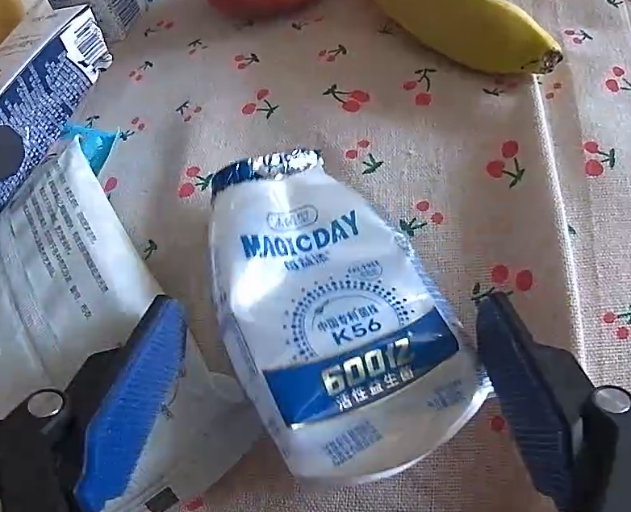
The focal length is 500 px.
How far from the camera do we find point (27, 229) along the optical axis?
5.77 inches

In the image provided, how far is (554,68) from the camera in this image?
0.533ft

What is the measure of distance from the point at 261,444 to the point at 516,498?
2.68 inches

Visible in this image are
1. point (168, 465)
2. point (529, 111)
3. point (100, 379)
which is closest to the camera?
point (100, 379)

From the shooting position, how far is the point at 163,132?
0.196m

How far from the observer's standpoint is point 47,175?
0.512ft

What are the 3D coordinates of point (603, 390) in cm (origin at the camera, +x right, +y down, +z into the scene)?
(4.9, 2.6, 7.5)

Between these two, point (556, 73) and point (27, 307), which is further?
point (556, 73)

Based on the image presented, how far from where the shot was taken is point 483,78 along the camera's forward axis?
0.166 meters

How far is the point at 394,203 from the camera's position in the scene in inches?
6.08

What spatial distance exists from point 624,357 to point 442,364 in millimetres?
57

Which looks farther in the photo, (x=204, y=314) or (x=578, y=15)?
(x=578, y=15)

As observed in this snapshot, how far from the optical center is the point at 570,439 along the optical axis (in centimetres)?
6.9

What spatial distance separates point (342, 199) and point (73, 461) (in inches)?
3.54

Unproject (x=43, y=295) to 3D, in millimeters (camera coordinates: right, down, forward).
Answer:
(-83, 15, 136)

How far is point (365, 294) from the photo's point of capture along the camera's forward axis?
11.2cm

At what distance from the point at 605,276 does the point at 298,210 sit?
9.0cm
